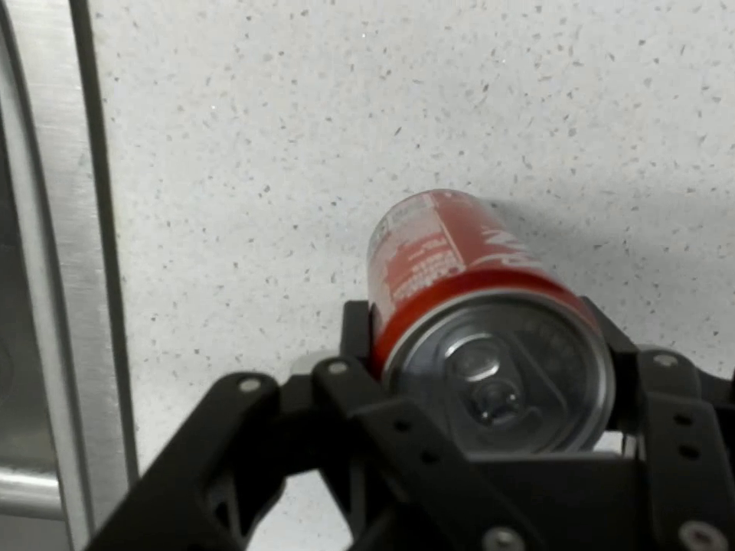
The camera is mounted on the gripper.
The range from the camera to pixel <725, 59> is 22.2 centimeters.
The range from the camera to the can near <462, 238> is 15.6 centimeters.
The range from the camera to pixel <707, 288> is 25.8 centimeters.
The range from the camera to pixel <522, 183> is 24.6 centimeters.
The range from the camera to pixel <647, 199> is 24.5 centimeters.
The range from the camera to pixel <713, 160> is 23.7 centimeters.
